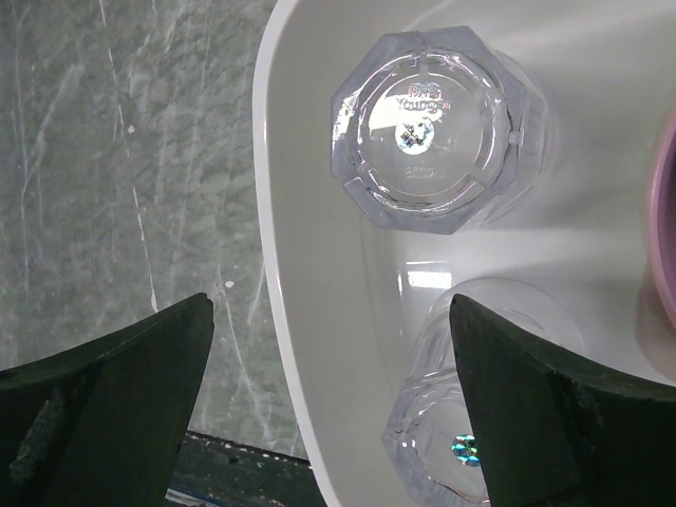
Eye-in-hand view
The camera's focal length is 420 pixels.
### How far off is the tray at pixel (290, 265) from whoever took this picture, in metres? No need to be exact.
Around 0.19m.

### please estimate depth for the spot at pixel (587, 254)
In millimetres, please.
I'd say 193mm.

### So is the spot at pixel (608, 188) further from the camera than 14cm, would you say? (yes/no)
yes

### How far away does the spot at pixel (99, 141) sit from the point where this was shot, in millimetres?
333mm or so.

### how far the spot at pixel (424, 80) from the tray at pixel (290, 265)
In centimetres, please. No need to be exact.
About 10cm, straight-line.

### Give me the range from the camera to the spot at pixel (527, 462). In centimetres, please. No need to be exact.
The camera is 9cm from the spot at pixel (527, 462).

